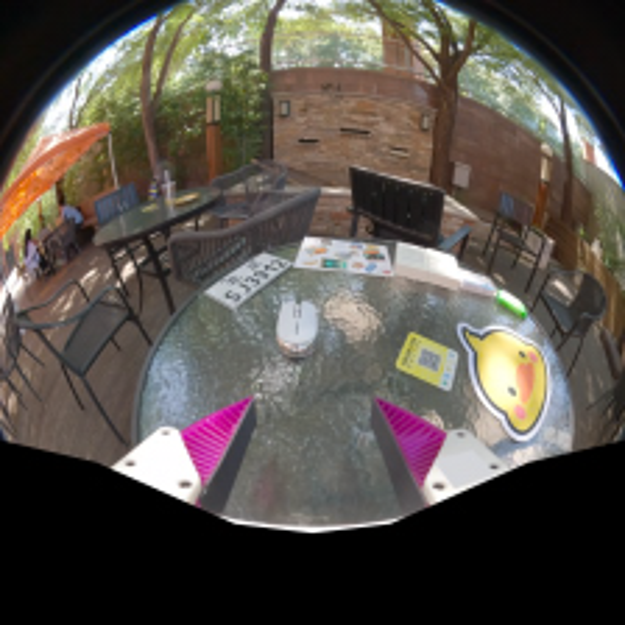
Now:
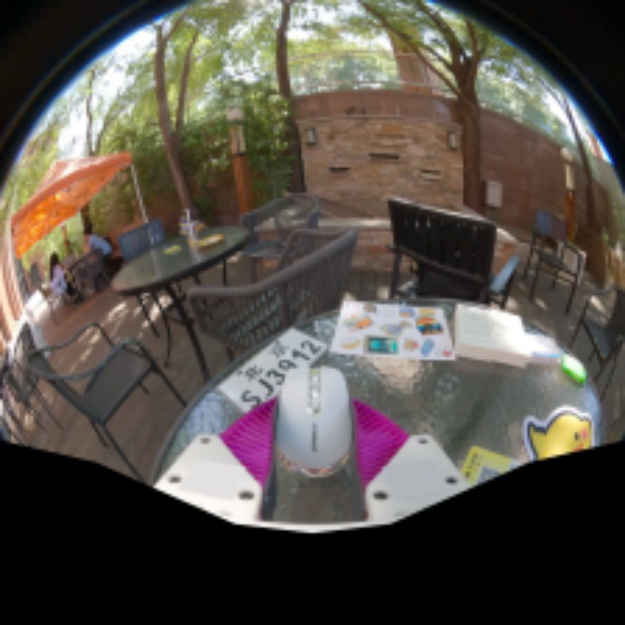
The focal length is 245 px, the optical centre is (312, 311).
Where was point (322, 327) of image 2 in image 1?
[287, 252]
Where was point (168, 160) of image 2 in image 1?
[144, 129]
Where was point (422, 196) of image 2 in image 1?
[388, 171]
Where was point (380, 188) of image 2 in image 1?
[347, 160]
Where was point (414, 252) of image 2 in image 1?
[370, 213]
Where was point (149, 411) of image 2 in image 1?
[122, 366]
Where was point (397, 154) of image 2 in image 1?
[367, 130]
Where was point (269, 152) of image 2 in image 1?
[241, 121]
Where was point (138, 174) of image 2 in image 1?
[113, 143]
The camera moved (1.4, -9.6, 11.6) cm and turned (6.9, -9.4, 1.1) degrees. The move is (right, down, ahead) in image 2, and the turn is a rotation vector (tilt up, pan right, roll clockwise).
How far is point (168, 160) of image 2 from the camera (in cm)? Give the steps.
In image 1: (144, 129)
Lens distortion: too large to triangulate
Estimated depth ≈ 290.0 cm
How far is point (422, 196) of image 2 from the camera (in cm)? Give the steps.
In image 1: (388, 171)
Lens distortion: too large to triangulate
Estimated depth ≈ 324.6 cm
